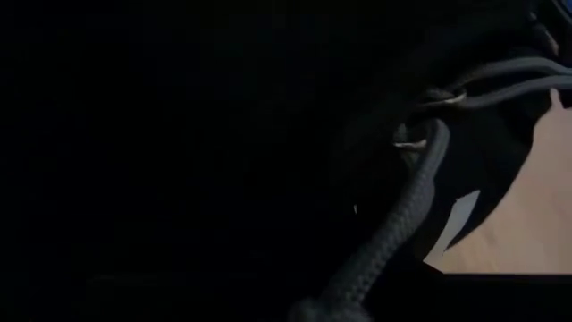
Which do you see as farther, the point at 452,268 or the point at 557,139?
the point at 557,139

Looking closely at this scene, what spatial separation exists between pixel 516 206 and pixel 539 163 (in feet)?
0.181

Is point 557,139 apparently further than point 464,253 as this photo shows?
Yes

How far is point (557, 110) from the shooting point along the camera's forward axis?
0.291 metres

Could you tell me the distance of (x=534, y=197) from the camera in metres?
0.250

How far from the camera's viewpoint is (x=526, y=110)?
0.590ft

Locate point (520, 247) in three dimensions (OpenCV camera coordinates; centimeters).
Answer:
(18.6, 6.7, 23.0)

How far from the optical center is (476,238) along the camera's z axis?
228mm

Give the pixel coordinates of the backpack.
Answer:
(179, 161)

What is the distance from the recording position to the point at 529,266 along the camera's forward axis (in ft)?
0.737

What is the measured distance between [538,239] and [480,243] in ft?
0.178

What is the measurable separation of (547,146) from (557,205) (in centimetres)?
5.8

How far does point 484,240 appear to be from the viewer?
228 mm

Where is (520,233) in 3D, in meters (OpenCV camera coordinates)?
(0.190, 0.057, 0.235)

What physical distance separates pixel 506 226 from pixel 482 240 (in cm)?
2.8

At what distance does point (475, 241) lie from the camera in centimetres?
22.6

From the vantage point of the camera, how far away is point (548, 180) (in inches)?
10.16
